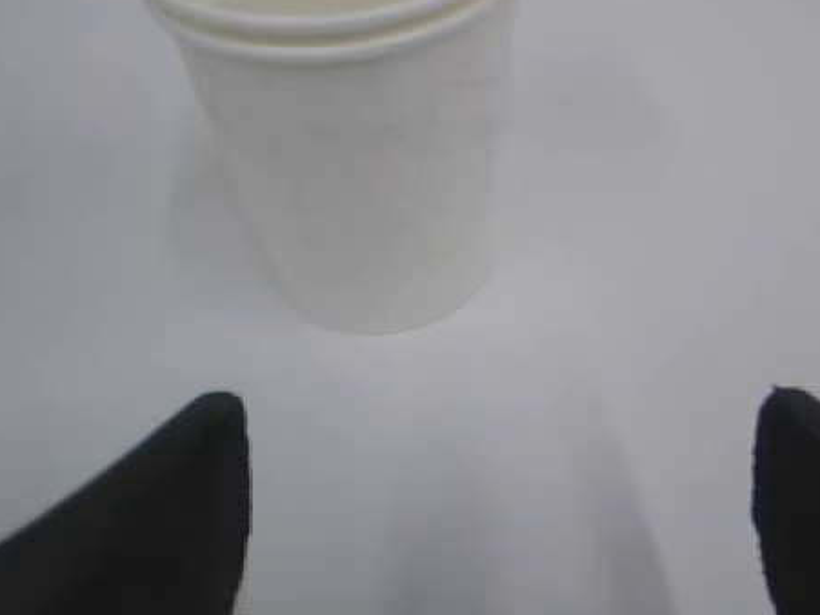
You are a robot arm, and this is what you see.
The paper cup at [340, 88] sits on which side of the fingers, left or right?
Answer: Going by the photo, left.
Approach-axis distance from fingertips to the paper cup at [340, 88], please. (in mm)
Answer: 39 mm from the fingertips.
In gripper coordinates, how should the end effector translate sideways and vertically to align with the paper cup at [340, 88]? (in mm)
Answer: Shift 25 mm to the left and 42 mm up.
